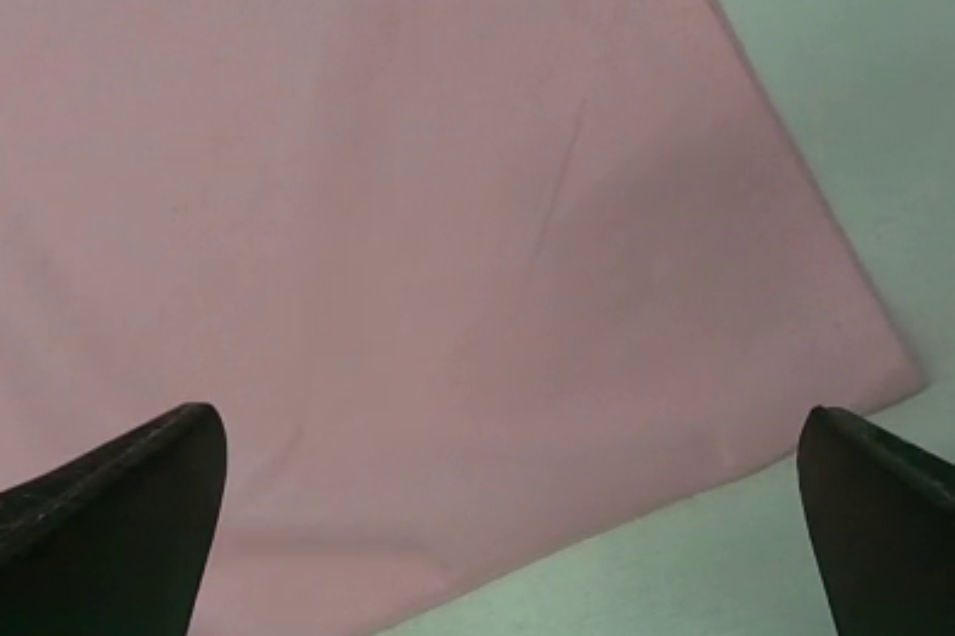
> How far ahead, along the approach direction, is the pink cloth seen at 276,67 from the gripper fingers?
8.0 inches.
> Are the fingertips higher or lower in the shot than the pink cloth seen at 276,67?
Lower.
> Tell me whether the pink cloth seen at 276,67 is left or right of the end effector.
Left.
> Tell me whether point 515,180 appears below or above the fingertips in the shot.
Above.
